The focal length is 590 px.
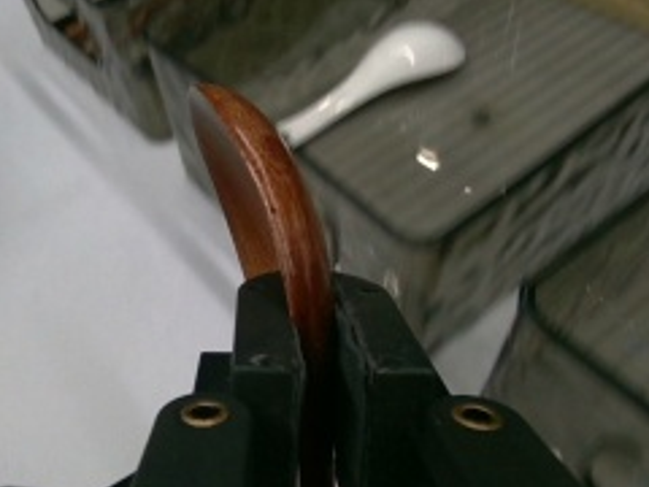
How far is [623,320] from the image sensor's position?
0.23 m

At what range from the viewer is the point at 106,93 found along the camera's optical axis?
0.32 m

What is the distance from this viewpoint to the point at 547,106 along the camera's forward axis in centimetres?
30.3

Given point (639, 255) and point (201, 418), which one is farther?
point (639, 255)

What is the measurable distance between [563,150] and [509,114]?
5.18 inches

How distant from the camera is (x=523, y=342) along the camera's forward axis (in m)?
0.15

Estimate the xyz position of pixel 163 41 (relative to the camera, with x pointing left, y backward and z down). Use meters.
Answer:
(0.071, -0.255, -0.088)

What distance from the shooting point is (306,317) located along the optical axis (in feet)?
0.29

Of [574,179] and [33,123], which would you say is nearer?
[574,179]

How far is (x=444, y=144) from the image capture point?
0.29 m

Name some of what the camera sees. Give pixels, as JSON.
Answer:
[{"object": "wooden spoon", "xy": [271, 209]}]

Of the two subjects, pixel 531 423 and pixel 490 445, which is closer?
pixel 490 445

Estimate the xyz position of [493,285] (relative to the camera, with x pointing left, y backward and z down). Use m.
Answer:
(-0.058, -0.214, 0.015)

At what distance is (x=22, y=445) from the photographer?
20.0 centimetres

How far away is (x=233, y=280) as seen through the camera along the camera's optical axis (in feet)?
0.80

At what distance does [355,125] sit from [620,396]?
200mm

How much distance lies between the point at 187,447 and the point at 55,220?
0.24 meters

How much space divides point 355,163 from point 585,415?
0.17m
